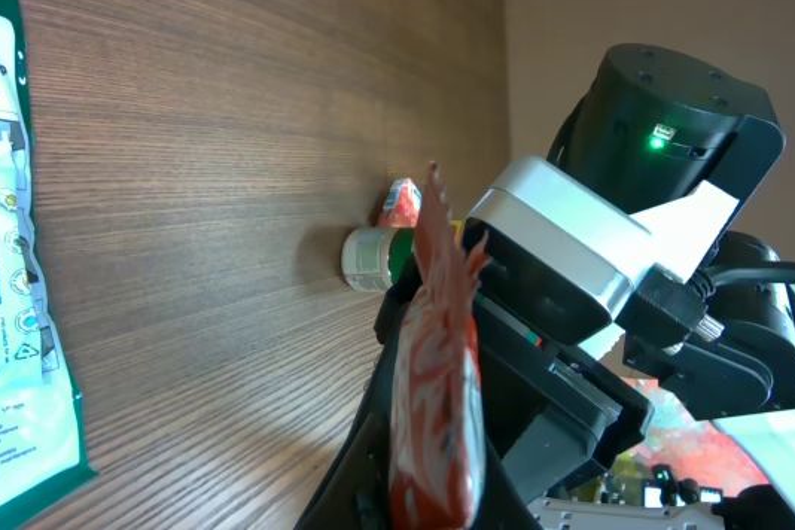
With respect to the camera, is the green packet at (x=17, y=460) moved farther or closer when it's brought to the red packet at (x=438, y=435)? Closer.
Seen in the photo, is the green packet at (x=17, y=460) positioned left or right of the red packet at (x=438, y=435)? Left.
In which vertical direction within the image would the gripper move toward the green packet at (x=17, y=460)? Down.
